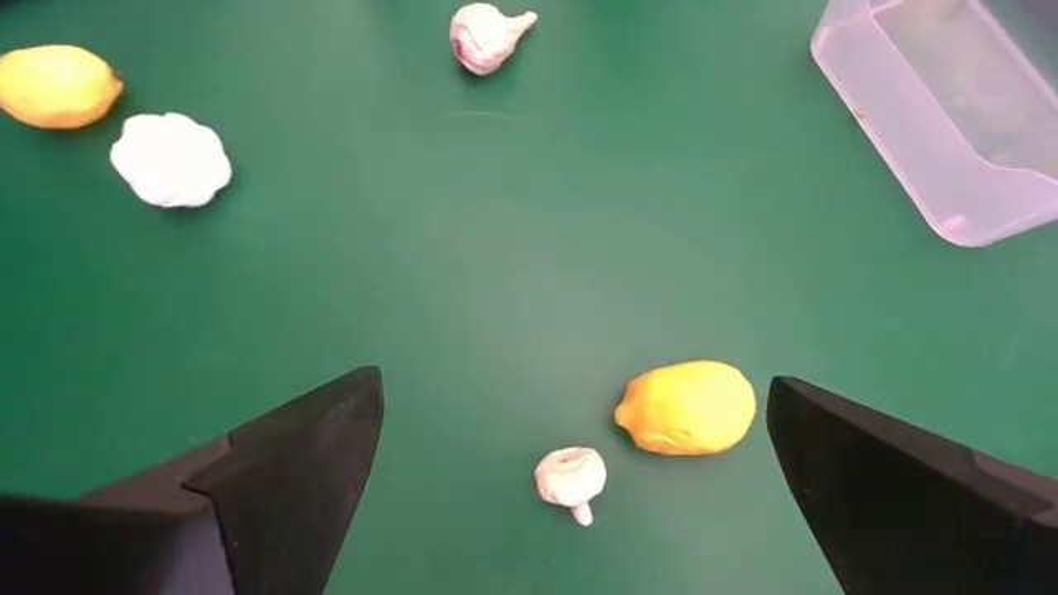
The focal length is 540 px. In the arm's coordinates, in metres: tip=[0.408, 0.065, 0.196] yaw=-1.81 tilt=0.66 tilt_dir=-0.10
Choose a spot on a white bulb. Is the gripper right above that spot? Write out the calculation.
White bulb: at (171, 159)
Going straight down, the gripper lands at: (585, 440)
Error right in the picture ≈ -0.239 m
Error up in the picture ≈ 0.157 m
Picture right, in the arm's axes = (cos(yaw), sin(yaw)) = (cos(-1.81), sin(-1.81)) = (-0.237, -0.972)
Picture up, in the arm's axes = (-sin(yaw), cos(yaw)) = (0.972, -0.237)
Move = error right * picture right + error up * picture up = -0.239 * (-0.237, -0.972) + 0.157 * (0.972, -0.237) = (0.209, 0.195) m
Goal = tip + move = (0.408, 0.065) + (0.209, 0.195) = (0.617, 0.260) m
Distance to move = sqrt(0.209^2 + 0.195^2) = 0.286 m
Lined up (within 0.02 m)? 0.286 >= 0.02, so no
